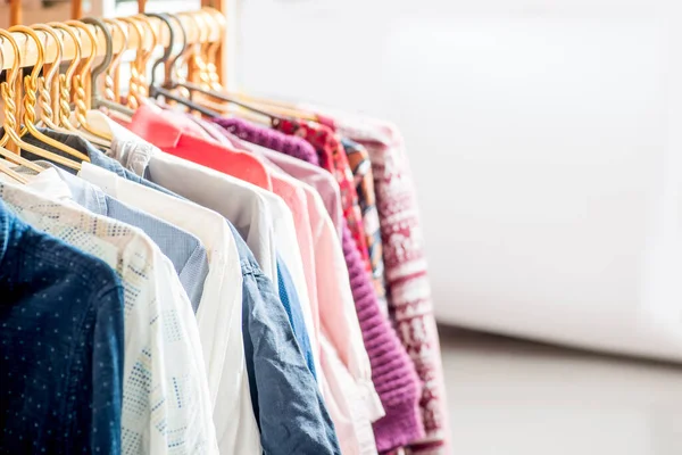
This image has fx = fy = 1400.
Along its longest axis, the hanger hook at pixel (x=31, y=77) measures 16 centimetres.
Along the camera's viewing axis, the white shirt at pixel (x=243, y=215) is 204 centimetres out.
